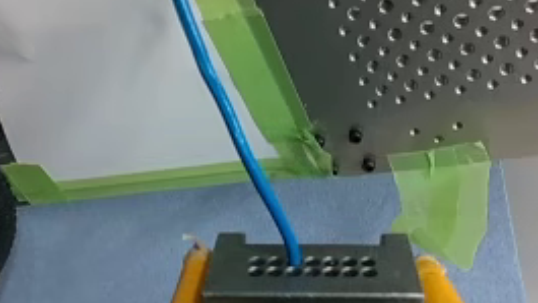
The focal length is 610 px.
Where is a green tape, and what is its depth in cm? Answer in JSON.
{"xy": [441, 175], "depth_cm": 45.8}
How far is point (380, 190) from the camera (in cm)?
56.0
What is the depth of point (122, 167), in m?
0.550
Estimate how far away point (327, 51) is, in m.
0.401
